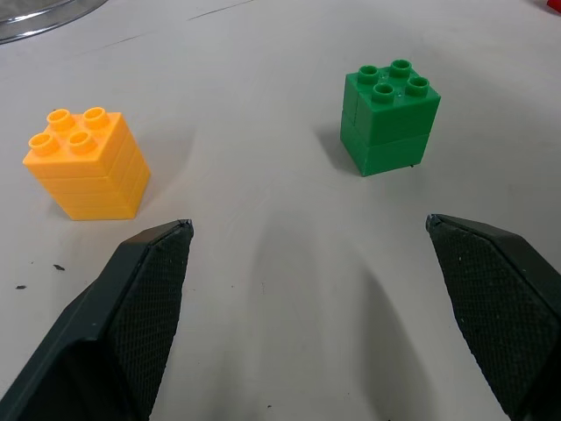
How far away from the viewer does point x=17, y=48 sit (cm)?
That's 29.4 cm.

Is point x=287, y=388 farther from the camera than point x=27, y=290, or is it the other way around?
Point x=27, y=290 lies farther out.

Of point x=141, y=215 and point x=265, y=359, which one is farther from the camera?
Point x=141, y=215 sits farther back.

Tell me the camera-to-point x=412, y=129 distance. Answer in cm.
15.1 cm, roughly.

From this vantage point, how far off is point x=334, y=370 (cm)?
It's about 11.1 cm away.

